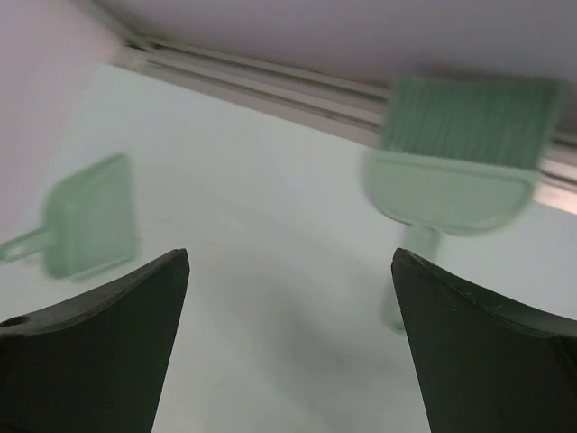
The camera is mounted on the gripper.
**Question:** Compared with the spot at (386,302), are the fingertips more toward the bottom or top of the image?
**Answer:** Top

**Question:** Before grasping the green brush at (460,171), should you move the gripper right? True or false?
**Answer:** True

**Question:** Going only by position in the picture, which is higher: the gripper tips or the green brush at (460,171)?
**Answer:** The green brush at (460,171)

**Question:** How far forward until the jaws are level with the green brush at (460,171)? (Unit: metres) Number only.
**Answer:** 0.110

